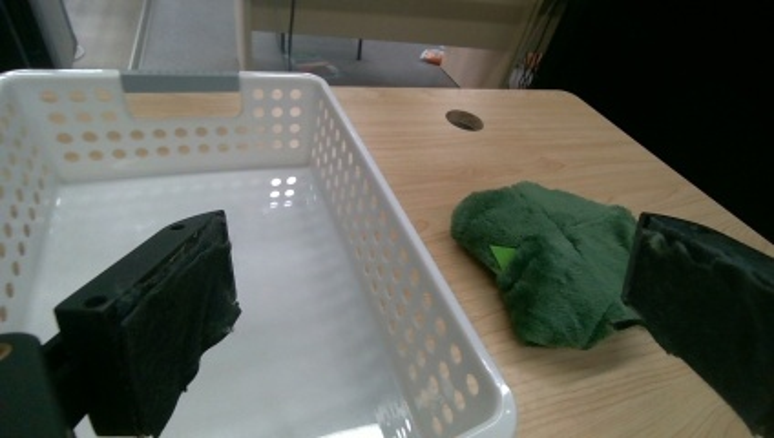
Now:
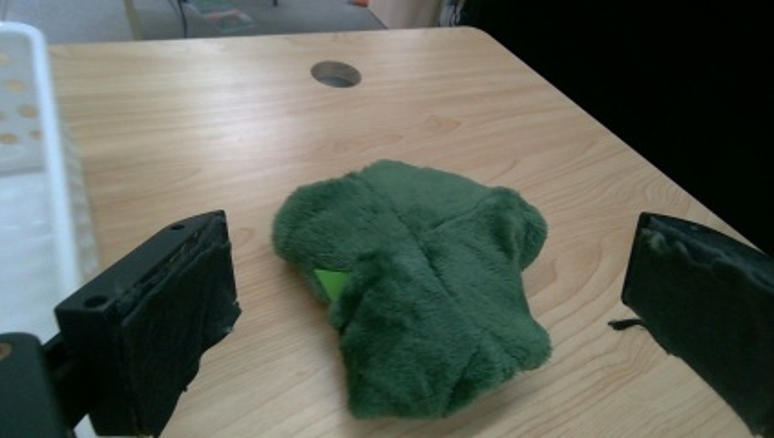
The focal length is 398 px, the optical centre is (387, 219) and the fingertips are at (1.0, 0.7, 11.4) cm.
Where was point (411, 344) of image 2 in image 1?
[566, 294]
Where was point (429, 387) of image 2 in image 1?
[579, 323]
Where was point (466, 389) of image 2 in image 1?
[605, 326]
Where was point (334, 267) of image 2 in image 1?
[506, 244]
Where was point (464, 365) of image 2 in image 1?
[604, 311]
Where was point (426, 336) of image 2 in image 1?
[576, 290]
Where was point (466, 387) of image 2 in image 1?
[606, 325]
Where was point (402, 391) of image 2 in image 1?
[560, 324]
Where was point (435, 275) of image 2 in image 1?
[579, 255]
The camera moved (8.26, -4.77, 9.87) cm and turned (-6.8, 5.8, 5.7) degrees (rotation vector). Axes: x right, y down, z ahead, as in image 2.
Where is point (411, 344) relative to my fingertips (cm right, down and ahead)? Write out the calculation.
In image 1: (566, 294)
Lens distortion: small
With the camera's turn undone = (566, 294) rotated by (6.8, -5.8, -5.7) degrees = (522, 229)
Parallax in y = 229 - 344 = -115 px
Pixels from centre = 229 - 219 = 10 px
Depth = (focal length * move down - pixels from centre * move ahead) / parallax = (398 * (-4.77) - 10 * 9.87) / (-115) = (-1898.46 - 98.7) / (-115) = -1997.16 / (-115) = 17.4 cm
Right of the camera = (x - centre x) * depth / focal length = (411 - 387) * 17.4 / 398 = 1.0 cm
Down from the camera = (y - centre y) * depth / focal length = (344 - 219) * 17.4 / 398 = 5.5 cm
Offset = (right, down, depth) - fingertips = (1.0, 5.5, 17.4) - (1.0, 0.7, 11.4) = (0.0, 4.8, 6.0) cm
Would the fingertips close on that exact spot? no
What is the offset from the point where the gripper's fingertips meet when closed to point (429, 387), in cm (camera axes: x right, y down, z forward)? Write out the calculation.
In image 1: (579, 323)
Lens distortion: small
With the camera's turn undone = (579, 323) rotated by (6.8, -5.8, -5.7) degrees = (535, 254)
Parallax in y = 254 - 387 = -133 px
Pixels from centre = 254 - 219 = 35 px
Depth = (focal length * move down - pixels from centre * move ahead) / parallax = (398 * (-4.77) - 35 * 9.87) / (-133) = (-1898.46 - 345.45) / (-133) = -2243.91 / (-133) = 16.9 cm
Right of the camera = (x - centre x) * depth / focal length = (429 - 387) * 16.9 / 398 = 1.8 cm
Down from the camera = (y - centre y) * depth / focal length = (387 - 219) * 16.9 / 398 = 7.1 cm
Offset = (right, down, depth) - fingertips = (1.8, 7.1, 16.9) - (1.0, 0.7, 11.4) = (0.8, 6.4, 5.5) cm
Would the fingertips close on that exact spot? no
